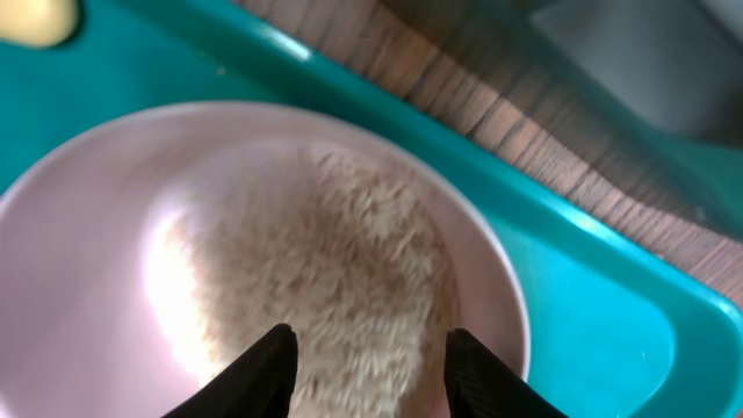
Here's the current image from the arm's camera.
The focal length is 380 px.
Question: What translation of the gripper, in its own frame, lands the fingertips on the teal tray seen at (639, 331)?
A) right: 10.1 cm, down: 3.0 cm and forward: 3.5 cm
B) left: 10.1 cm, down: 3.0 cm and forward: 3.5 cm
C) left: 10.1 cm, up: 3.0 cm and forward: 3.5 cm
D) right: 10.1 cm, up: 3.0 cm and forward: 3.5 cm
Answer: A) right: 10.1 cm, down: 3.0 cm and forward: 3.5 cm

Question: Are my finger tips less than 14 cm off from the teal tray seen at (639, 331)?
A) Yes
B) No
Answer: A) Yes

